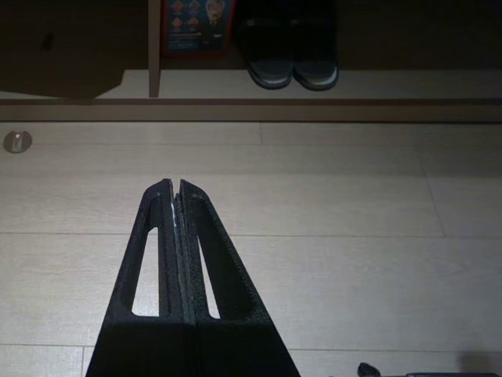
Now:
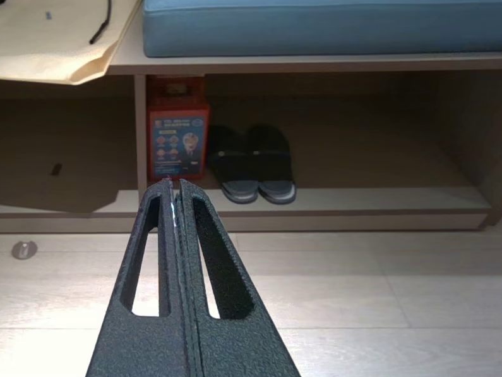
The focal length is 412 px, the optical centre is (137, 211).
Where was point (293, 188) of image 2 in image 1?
[336, 70]
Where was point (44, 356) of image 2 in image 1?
[47, 264]
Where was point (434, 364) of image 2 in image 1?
[463, 276]
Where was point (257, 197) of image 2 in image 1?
[290, 81]
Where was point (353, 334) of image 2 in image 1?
[381, 244]
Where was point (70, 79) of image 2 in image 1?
out of view
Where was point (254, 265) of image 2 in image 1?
[279, 163]
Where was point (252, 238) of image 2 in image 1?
[279, 129]
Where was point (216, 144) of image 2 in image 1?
[246, 10]
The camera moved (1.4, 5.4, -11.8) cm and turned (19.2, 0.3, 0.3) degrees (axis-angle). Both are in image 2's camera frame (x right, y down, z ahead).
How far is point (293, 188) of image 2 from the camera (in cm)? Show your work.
Match in image 1: (336, 70)
Lens distortion: small
Without the rotation = (336, 70) rotated by (-19.2, -0.3, -0.3) degrees = (322, 212)
Parallax in x = 322 - 293 = 29 px
Pixels from centre = 322 - 137 = 185 px
Depth = (focal length * move right - pixels from centre * move ahead) / parallax = (412 * 1.4 - 185 * (-11.8)) / 29 = (576.8 - (-2183)) / 29 = 2759.8 / 29 = 95.2 cm
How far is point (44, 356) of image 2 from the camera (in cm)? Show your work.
Match in image 1: (47, 264)
Lens distortion: small
Without the rotation = (47, 264) rotated by (-19.2, -0.3, -0.3) degrees = (35, 417)
Parallax in y = 417 - 356 = 61 px
Pixels from centre = 417 - 211 = 206 px
Depth = (focal length * move down - pixels from centre * move ahead) / parallax = (412 * 5.4 - 206 * (-11.8)) / 61 = (2224.8 - (-2430.8)) / 61 = 4655.6 / 61 = 76.3 cm
